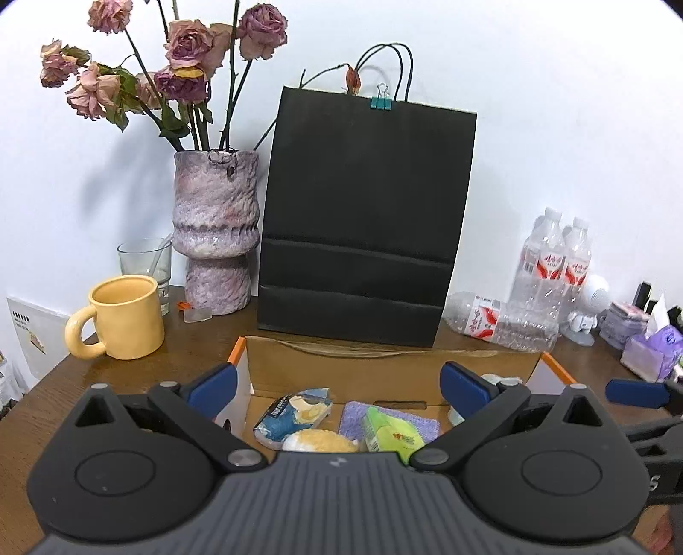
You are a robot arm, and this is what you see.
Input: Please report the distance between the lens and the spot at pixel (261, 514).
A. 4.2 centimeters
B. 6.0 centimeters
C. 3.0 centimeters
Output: A
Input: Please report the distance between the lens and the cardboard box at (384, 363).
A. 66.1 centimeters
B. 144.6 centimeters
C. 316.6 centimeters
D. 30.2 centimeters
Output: D
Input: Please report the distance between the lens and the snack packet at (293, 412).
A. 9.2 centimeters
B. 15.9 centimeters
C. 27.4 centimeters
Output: C
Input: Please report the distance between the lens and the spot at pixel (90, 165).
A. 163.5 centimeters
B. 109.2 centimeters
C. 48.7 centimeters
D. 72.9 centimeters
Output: C
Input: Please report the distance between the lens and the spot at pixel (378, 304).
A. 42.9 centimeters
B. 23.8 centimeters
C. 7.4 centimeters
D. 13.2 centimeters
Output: A
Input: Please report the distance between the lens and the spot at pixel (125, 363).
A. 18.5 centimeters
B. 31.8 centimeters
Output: B
